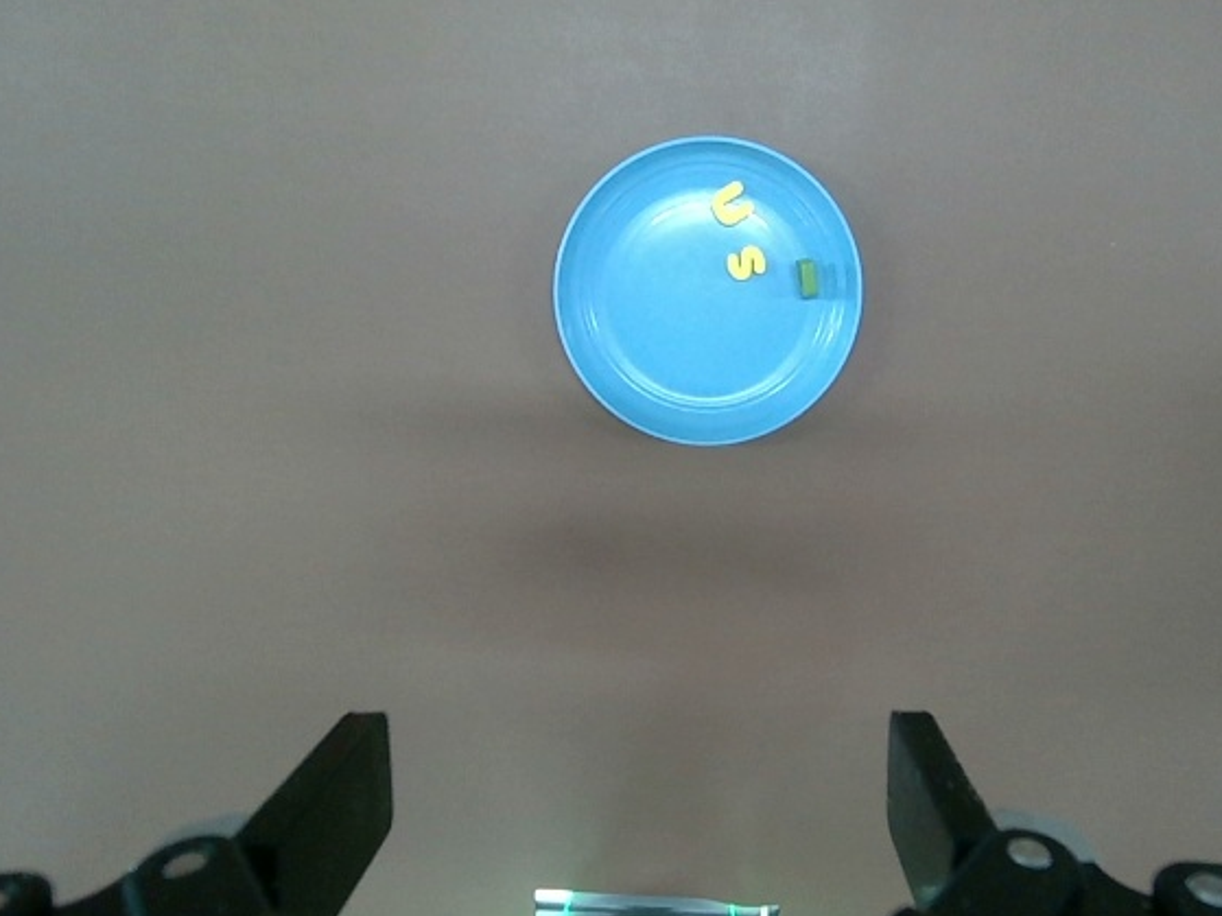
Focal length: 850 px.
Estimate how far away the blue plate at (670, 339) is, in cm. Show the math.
True size ≈ 19.6 cm
Edges: (708, 136), (708, 444)
Size in the image = 444 - 136 = 308 px
Distance from the camera = focal length · true size / size in the image = 850 · 19.6 / 308 = 54.1 cm
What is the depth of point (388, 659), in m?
0.618
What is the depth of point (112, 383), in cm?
57.0
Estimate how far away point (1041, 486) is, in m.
0.599
